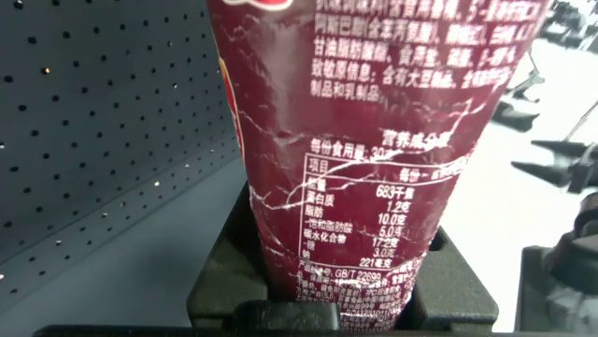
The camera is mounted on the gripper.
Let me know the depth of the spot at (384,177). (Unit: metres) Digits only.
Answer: 0.054
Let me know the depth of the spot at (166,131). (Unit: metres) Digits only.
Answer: 0.383
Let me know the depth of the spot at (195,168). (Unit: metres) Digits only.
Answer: 0.459
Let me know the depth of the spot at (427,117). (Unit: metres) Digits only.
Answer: 0.047
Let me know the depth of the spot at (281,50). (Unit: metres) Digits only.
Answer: 0.047
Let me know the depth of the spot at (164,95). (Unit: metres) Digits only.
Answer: 0.362
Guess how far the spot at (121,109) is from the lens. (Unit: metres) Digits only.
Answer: 0.325
